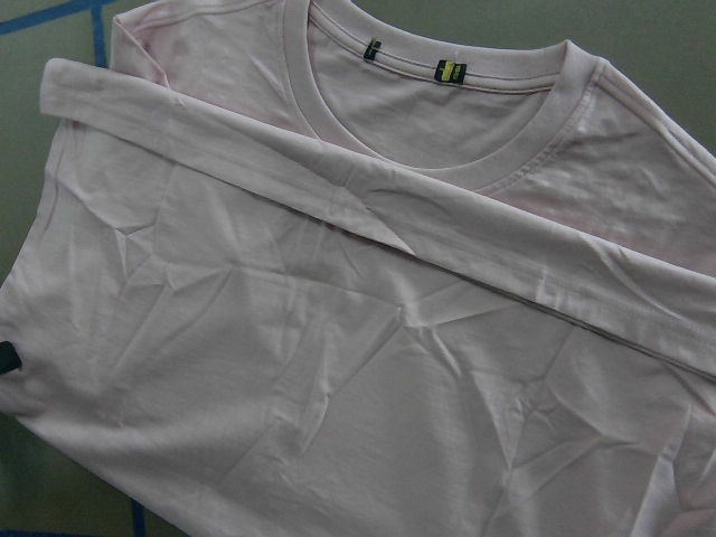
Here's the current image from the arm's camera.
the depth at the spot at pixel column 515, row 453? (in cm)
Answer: 29.1
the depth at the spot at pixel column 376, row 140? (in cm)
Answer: 31.5
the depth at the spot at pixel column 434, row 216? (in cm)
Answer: 30.6
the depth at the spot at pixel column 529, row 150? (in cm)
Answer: 29.3
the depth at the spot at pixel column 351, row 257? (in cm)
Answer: 32.0
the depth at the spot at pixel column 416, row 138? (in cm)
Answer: 31.0
